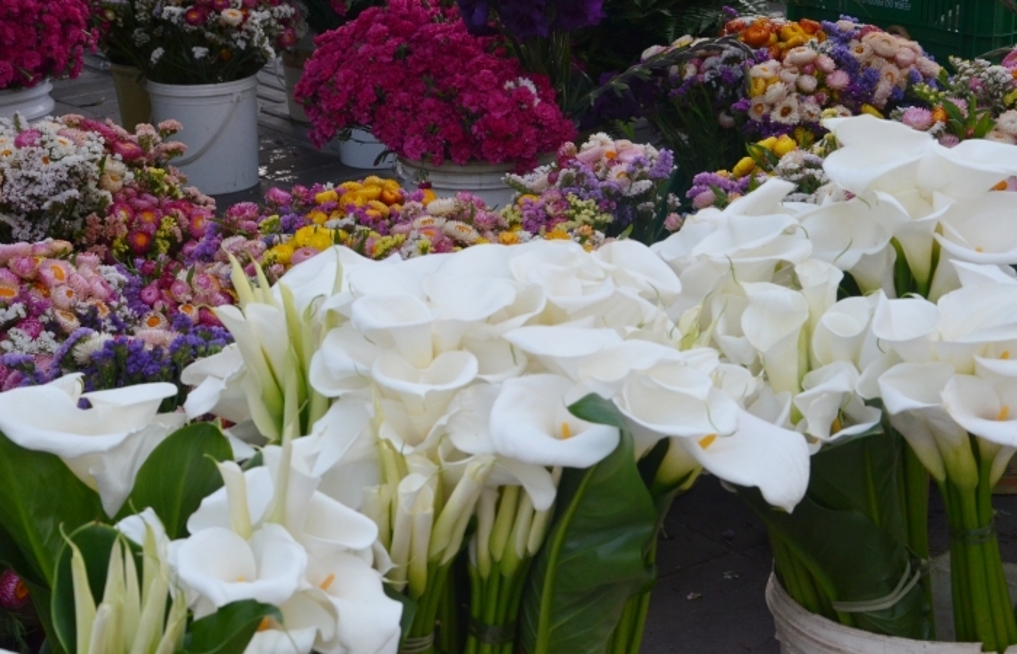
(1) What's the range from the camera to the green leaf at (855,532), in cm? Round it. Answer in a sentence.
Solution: The green leaf at (855,532) is at a depth of 229 cm.
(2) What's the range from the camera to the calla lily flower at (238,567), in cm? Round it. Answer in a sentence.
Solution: The calla lily flower at (238,567) is at a depth of 195 cm.
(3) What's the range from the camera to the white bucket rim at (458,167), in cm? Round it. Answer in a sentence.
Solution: The white bucket rim at (458,167) is at a depth of 385 cm.
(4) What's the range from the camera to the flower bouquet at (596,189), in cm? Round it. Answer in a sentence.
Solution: The flower bouquet at (596,189) is at a depth of 330 cm.
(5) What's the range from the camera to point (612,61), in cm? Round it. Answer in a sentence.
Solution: Point (612,61) is at a depth of 438 cm.
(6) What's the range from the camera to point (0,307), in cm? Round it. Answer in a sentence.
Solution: Point (0,307) is at a depth of 288 cm.
